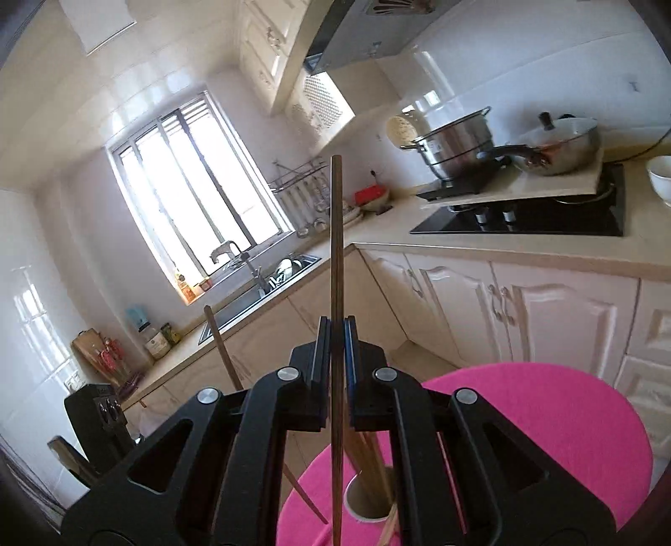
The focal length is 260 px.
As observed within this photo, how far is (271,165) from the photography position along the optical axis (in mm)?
1621

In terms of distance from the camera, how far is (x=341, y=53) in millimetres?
700

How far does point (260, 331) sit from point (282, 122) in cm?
139.0

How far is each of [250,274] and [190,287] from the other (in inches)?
17.14

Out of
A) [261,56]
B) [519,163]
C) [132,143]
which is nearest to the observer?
[519,163]

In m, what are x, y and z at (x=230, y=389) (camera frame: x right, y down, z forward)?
(-0.527, 0.644, 1.078)

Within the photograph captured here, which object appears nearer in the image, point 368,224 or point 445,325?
point 445,325

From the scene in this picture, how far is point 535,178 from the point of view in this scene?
19.34 inches

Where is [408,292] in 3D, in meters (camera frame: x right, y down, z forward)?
(0.314, 0.145, 1.085)

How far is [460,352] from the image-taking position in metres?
0.971

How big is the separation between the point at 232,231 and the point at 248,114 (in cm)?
84.3

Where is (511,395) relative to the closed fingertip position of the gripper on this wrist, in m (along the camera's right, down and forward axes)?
(0.264, 0.170, 0.151)

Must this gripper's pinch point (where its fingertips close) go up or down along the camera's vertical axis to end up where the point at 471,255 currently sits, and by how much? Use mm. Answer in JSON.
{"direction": "up", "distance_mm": 46}

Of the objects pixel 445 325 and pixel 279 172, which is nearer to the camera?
pixel 445 325

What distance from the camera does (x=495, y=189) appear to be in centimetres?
59.2

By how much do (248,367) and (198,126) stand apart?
1.673 metres

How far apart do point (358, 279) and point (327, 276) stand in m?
0.165

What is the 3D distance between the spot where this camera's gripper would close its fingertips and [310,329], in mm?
1129

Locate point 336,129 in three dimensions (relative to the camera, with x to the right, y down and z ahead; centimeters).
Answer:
(0.3, -68.2, 123.1)

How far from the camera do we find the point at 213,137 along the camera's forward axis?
5.162 ft

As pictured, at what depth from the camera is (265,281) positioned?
5.128ft

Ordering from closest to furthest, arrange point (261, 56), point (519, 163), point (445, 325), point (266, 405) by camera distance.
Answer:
point (266, 405) → point (519, 163) → point (445, 325) → point (261, 56)

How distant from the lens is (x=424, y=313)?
106.1 centimetres

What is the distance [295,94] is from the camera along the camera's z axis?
1.327 m

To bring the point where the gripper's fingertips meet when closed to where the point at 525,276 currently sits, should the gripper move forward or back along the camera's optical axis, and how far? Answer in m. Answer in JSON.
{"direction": "forward", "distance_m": 0.332}

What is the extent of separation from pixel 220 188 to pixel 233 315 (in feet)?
2.930

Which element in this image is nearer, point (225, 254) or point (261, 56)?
point (261, 56)
